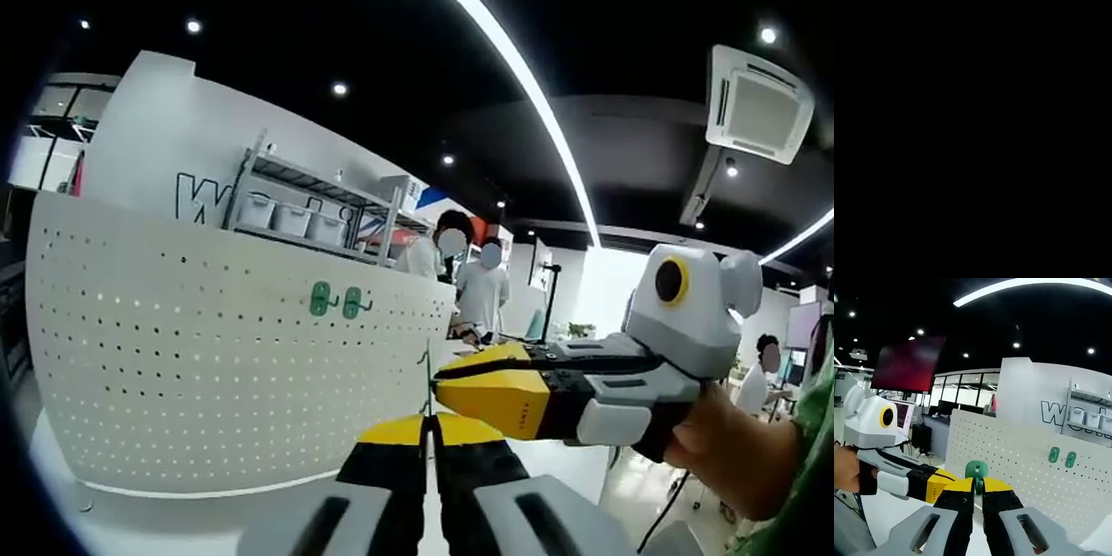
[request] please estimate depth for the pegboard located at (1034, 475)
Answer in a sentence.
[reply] The distance between the camera and the pegboard located at (1034, 475) comes out to 0.29 metres.
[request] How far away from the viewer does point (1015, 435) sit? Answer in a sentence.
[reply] From the lens, point (1015, 435) is about 0.34 metres away.
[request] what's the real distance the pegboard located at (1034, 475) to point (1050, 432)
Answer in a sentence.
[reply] Going straight from the pegboard located at (1034, 475) to point (1050, 432) covers 0.13 metres.
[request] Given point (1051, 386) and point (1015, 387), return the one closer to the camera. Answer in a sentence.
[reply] Between point (1051, 386) and point (1015, 387), the one that comes first in depth is point (1051, 386).
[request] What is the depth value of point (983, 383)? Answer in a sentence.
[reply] The depth at point (983, 383) is 4.06 metres.
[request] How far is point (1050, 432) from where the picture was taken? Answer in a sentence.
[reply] In camera coordinates, point (1050, 432) has a depth of 0.27 metres.
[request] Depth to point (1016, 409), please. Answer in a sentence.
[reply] Measured from the camera, point (1016, 409) is 2.63 metres away.
